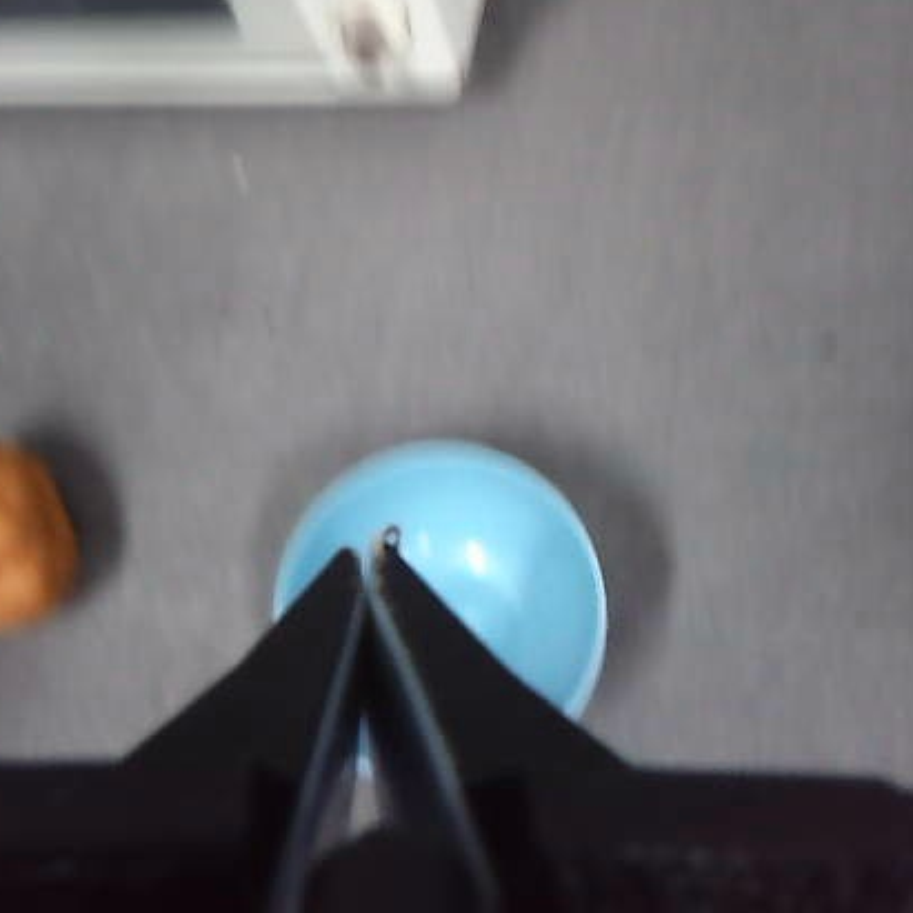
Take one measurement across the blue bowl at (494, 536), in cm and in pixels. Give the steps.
Physical span ≈ 11.5 cm
Edge pixels: (310, 507), (605, 608)
Apparent span = sqrt((605 - 310)^2 + (608 - 507)^2) = 312 px
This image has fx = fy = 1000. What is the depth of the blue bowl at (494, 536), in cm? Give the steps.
Depth = focal length * physical span / apparent span = 1000 * 11.5 / 312 = 36.9 cm
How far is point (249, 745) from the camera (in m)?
0.08
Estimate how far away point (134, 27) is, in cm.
49.7
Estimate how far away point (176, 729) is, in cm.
8.5
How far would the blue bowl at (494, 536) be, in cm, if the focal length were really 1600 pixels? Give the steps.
Depth = focal length * physical span / apparent span = 1600 * 11.5 / 312 = 59.0 cm
